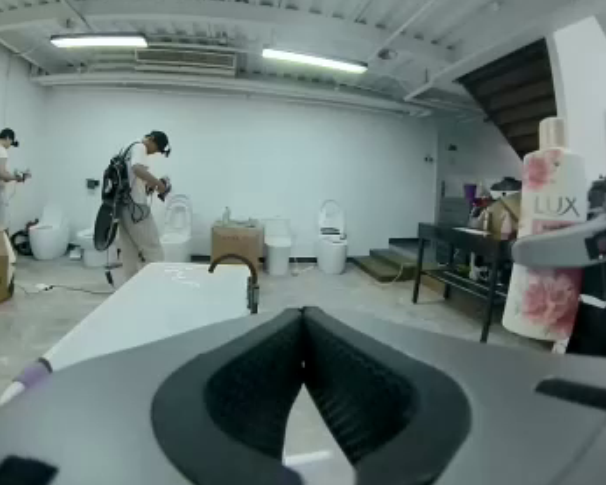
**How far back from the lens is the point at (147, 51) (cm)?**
The point at (147, 51) sits 221 centimetres from the camera.

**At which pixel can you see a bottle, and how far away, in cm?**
(550, 202), 20 centimetres

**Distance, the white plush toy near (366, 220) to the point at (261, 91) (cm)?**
There isn't a white plush toy in this view.

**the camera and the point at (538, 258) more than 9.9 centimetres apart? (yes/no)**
Yes

